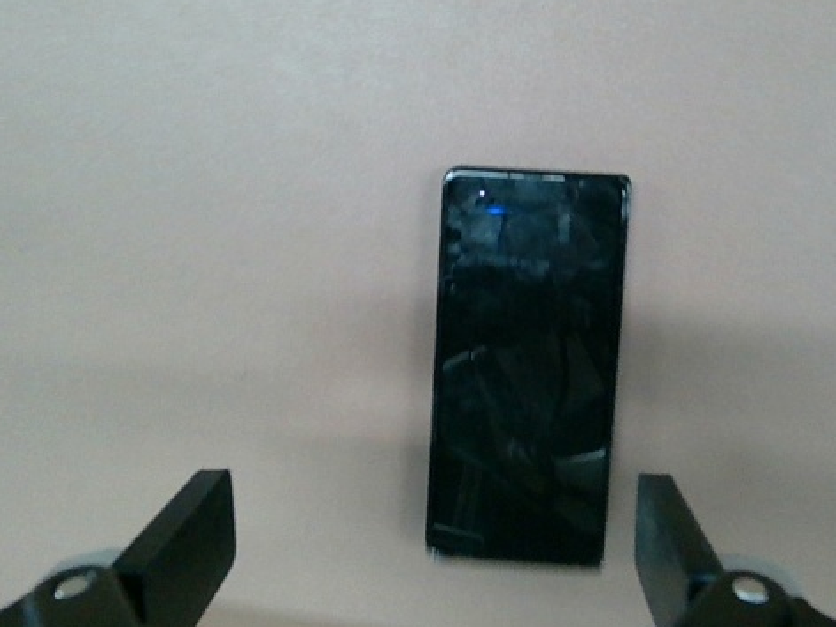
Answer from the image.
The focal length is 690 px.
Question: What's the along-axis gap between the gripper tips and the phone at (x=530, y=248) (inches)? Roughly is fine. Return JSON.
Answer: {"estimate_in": 4}

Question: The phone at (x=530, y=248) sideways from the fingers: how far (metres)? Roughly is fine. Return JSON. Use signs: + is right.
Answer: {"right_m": 0.03}

